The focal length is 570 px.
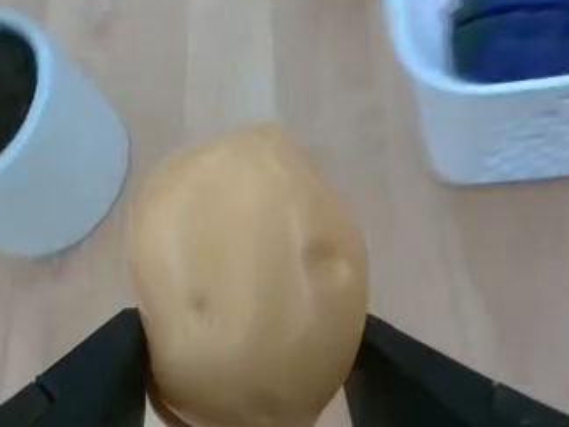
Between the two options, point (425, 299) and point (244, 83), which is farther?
point (244, 83)

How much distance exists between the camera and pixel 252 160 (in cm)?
9.5

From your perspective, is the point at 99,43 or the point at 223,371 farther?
the point at 99,43

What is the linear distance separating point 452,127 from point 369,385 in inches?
4.81

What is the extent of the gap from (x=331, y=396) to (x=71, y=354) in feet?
0.14

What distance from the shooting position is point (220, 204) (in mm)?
91

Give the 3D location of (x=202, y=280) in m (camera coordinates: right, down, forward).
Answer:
(-0.013, 0.010, 0.087)

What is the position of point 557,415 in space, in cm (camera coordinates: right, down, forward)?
(3.2, 2.4, 7.1)

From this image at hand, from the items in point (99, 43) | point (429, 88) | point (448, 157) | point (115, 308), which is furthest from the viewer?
point (99, 43)

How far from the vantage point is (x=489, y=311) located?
226mm

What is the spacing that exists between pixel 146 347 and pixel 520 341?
0.558 feet

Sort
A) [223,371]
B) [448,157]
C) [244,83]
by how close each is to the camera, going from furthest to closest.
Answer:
[244,83]
[448,157]
[223,371]

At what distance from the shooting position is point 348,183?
257 millimetres

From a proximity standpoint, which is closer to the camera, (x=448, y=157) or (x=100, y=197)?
(x=448, y=157)

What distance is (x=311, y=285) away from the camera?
8.8 cm

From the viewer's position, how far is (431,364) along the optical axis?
8.5 cm

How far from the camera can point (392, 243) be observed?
0.24 m

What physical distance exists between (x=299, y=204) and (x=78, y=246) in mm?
215

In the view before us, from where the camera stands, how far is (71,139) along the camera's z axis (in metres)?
0.24

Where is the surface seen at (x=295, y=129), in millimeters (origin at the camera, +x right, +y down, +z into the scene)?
(4, -39, 273)

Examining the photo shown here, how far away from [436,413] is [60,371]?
0.05m

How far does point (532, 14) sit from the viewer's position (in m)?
0.21

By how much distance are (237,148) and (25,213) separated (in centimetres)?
17.9
